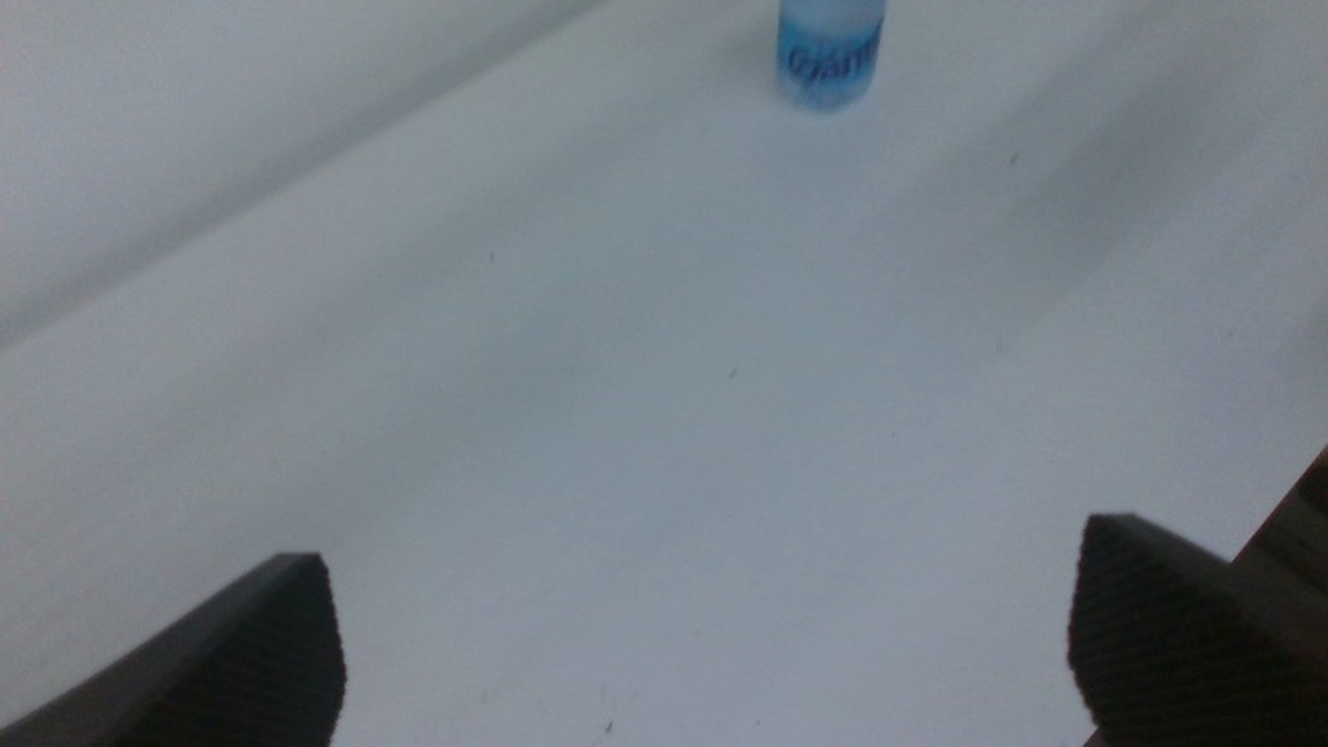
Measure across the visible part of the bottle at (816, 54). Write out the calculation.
True span ≈ 6.0 cm
Edges: (779, 54), (876, 54)
Span in the image = 876 − 779 = 97 px
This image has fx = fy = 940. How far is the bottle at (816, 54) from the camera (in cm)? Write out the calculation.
Depth = focal length × true span / span in the image = 940 × 6.0 / 97 = 58.1 cm
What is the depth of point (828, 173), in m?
0.572
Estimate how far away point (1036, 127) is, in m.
0.576
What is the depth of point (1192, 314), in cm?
50.0
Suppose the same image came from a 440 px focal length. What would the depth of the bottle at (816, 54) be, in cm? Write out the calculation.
Depth = focal length × true span / span in the image = 440 × 6.0 / 97 = 27.2 cm
